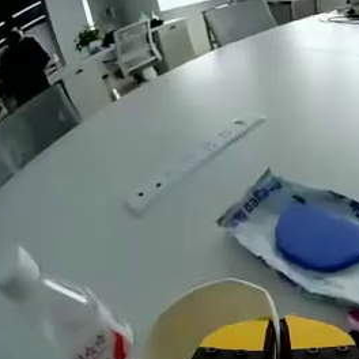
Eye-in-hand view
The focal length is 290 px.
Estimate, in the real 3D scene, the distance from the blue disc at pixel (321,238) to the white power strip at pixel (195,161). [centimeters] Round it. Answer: 27 cm.
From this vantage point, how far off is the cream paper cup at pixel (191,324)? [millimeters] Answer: 124 mm.
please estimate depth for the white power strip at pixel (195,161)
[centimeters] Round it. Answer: 48 cm.
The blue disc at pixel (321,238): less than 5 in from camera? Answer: No.
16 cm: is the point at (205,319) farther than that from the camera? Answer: No.
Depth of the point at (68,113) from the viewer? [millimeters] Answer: 994 mm.
